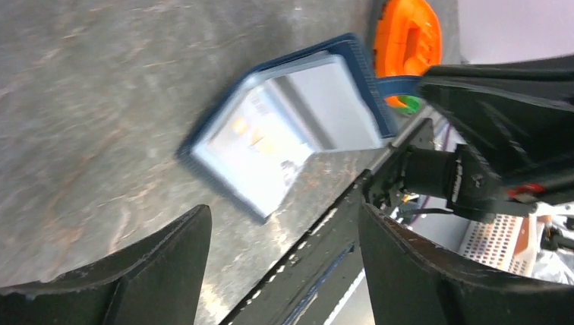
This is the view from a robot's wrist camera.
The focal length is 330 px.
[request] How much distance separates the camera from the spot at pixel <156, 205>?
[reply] 213 millimetres
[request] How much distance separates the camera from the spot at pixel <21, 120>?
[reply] 158 millimetres
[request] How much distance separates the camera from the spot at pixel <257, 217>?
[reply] 278 millimetres
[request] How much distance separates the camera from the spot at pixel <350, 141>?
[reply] 258 millimetres
